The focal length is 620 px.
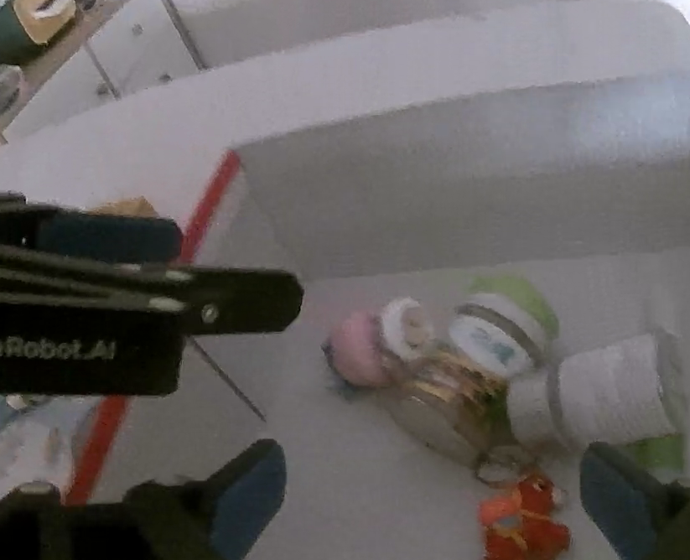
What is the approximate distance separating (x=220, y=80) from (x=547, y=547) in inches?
23.28

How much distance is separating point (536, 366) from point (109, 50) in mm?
1161

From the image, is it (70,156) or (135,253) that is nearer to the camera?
(135,253)

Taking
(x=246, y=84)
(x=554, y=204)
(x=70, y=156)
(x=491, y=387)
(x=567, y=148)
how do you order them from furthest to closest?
(x=70, y=156) → (x=246, y=84) → (x=554, y=204) → (x=567, y=148) → (x=491, y=387)

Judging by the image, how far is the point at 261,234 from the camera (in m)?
0.338

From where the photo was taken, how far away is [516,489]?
23.9 centimetres

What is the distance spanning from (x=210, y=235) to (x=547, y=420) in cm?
17.4

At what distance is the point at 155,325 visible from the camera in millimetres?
128

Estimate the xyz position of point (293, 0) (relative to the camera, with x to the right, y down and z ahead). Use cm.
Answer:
(-12.6, -60.7, 126.4)

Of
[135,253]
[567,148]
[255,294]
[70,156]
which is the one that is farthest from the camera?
[70,156]

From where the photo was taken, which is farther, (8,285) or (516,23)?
(516,23)

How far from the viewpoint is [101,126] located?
0.724m

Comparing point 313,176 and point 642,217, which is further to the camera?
point 313,176

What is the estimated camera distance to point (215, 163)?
539 mm

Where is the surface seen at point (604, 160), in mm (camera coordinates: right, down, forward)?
(118, -57, 267)

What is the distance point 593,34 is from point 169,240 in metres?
0.406

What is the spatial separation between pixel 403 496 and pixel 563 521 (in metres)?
0.073

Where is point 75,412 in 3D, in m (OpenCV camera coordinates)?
(-0.188, 0.088, 0.396)

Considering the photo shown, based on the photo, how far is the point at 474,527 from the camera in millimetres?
243

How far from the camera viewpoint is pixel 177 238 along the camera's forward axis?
22.9 cm

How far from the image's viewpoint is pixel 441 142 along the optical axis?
0.938ft

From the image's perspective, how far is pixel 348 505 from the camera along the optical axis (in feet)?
0.900

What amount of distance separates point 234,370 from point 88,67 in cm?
100.6
